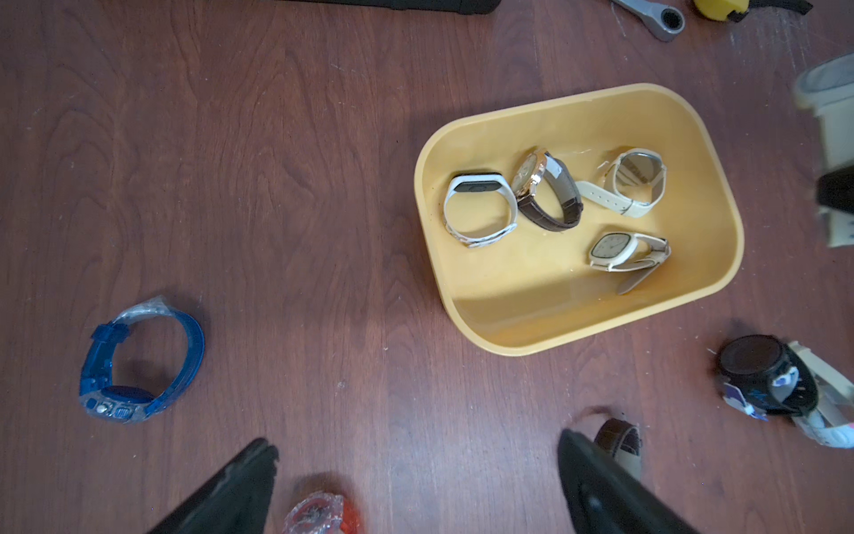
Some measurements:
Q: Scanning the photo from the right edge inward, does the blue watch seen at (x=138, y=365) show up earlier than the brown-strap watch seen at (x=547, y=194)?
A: No
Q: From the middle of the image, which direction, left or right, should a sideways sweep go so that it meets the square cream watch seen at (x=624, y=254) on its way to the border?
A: Right
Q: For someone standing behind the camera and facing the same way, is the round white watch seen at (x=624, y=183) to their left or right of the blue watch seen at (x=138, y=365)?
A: Right
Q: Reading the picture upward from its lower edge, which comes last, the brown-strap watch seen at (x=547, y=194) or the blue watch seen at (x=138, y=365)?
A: The brown-strap watch
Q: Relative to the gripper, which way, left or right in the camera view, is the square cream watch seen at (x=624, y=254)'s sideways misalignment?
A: Right
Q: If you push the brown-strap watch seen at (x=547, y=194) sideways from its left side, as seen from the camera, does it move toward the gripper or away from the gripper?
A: Away from the gripper
